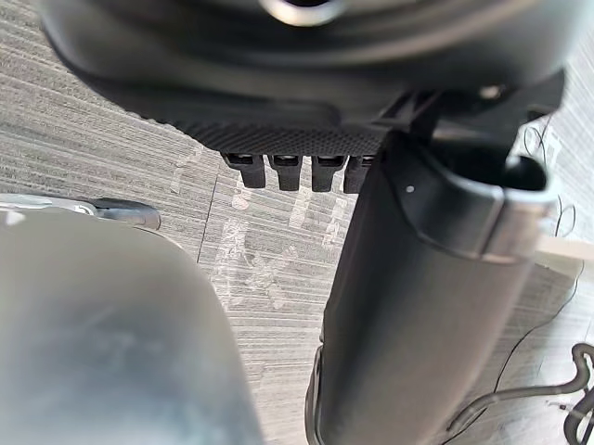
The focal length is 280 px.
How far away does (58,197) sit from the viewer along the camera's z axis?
1.390ft

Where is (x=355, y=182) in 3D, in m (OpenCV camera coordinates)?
(0.020, -0.026, 0.128)

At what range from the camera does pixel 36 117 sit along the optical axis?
15.42 inches

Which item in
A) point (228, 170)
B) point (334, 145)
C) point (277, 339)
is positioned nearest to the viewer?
point (334, 145)

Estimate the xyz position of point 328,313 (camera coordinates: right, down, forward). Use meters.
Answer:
(0.004, 0.020, 0.072)

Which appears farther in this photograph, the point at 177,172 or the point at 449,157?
the point at 177,172

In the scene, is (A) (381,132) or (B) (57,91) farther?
(B) (57,91)

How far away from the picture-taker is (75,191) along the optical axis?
0.434 meters

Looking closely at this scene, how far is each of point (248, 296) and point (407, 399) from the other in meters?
0.641

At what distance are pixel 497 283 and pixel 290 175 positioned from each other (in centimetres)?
11.0

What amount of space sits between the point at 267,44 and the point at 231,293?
2.133 feet

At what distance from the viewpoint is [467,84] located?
4.0 centimetres

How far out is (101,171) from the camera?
17.59 inches

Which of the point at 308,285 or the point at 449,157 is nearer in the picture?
the point at 449,157

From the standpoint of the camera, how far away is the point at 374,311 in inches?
2.11

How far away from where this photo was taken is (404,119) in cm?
4.7

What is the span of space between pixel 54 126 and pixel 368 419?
570 millimetres

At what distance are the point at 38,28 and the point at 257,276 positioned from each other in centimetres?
56.0

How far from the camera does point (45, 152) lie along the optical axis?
40.5 cm

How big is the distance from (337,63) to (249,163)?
0.295 ft

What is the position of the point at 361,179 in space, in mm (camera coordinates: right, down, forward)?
(22, -26, 124)

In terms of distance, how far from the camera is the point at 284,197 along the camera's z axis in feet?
2.151

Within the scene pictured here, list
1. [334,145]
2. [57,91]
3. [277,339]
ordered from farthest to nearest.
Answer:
[277,339] > [57,91] > [334,145]
